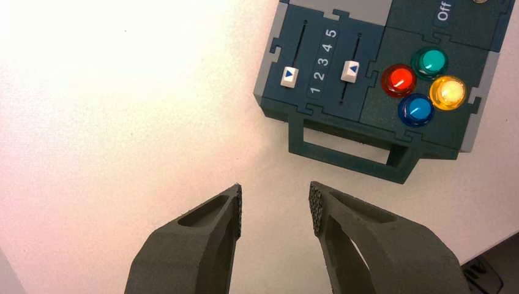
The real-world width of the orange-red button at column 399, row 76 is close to 3 centimeters.
